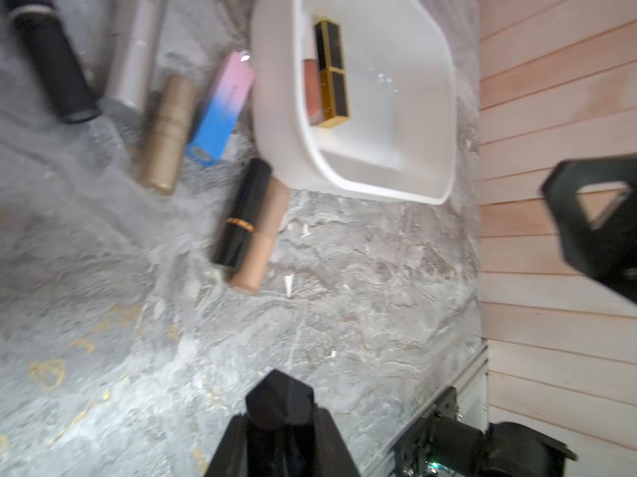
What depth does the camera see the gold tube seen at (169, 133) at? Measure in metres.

0.160 m

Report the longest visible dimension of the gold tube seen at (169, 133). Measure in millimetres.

64 mm

